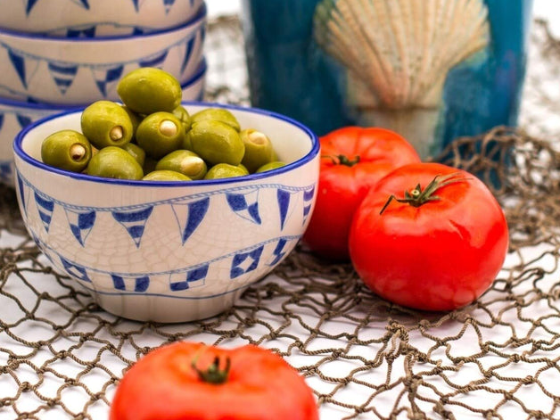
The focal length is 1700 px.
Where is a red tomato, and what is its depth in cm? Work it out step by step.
Pixel: (211, 386)
Edge pixels: (119, 384), (308, 386)
Apparent span = √((308 − 119)² + (386 − 384)²) = 189 px
True span ≈ 6.8 cm
Distance = focal length × true span / apparent span = 1700 × 6.8 / 189 = 61.2 cm
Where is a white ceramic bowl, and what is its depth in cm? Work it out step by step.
Pixel: (168, 224)
Edge pixels: (29, 232), (310, 213)
Apparent span = √((310 − 29)² + (232 − 213)²) = 282 px
True span ≈ 11.6 cm
Distance = focal length × true span / apparent span = 1700 × 11.6 / 282 = 69.9 cm
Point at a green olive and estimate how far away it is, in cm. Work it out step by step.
Pixel: (150, 91)
Edge pixels: (116, 87), (182, 94)
Apparent span = √((182 − 116)² + (94 − 87)²) = 66 px
True span ≈ 2.9 cm
Distance = focal length × true span / apparent span = 1700 × 2.9 / 66 = 74.7 cm
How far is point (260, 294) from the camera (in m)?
0.76
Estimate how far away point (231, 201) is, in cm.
69.1
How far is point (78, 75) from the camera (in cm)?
80.5
